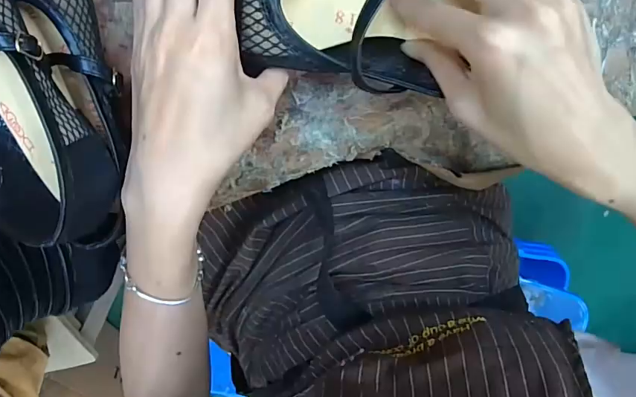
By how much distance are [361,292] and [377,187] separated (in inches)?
3.96

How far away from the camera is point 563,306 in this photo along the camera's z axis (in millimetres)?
1041

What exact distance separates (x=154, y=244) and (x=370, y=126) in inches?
6.32

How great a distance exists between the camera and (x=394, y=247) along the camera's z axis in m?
0.367

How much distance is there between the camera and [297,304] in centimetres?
37.7

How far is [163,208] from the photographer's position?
0.759ft

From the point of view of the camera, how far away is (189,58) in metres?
0.210

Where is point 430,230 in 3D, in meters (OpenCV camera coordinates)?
(0.096, 0.029, 0.385)

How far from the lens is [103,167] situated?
24.4cm

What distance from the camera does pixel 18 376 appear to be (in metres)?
0.509

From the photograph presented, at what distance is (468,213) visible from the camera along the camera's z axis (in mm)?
401

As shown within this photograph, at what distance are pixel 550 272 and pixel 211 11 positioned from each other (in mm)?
1186

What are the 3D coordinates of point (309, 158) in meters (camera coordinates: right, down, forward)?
(-0.006, -0.028, 0.321)

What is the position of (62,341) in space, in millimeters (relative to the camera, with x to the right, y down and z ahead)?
(-419, 249, 652)

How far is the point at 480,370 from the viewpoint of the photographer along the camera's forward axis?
22.6 cm
